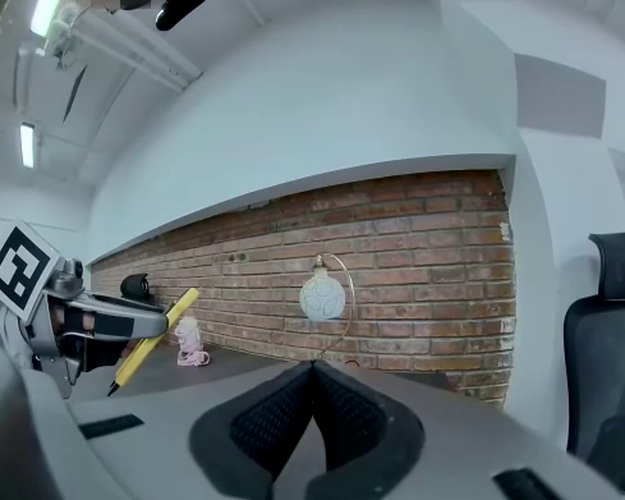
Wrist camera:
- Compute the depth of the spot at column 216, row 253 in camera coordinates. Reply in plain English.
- Its depth is about 941 millimeters.
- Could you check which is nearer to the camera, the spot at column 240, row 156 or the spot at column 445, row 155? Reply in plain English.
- I'd say the spot at column 445, row 155.
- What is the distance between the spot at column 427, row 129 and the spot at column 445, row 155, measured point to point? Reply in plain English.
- 103 millimeters or so.
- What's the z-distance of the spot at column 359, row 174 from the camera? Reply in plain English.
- I'd estimate 606 millimeters.
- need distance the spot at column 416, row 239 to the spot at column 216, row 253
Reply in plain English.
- It's about 910 millimeters.
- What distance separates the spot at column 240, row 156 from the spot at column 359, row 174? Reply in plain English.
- Roughly 507 millimeters in a straight line.
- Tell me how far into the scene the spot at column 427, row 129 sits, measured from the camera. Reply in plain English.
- Maybe 493 millimeters.
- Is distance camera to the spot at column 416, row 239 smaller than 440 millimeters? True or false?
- False
